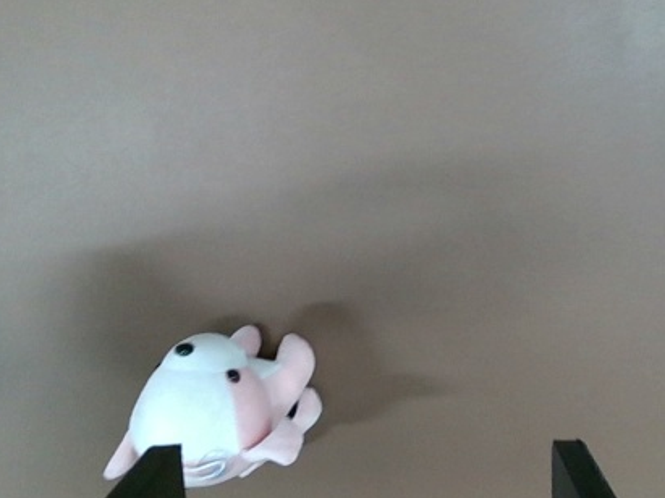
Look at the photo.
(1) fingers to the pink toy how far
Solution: approx. 327 millimeters
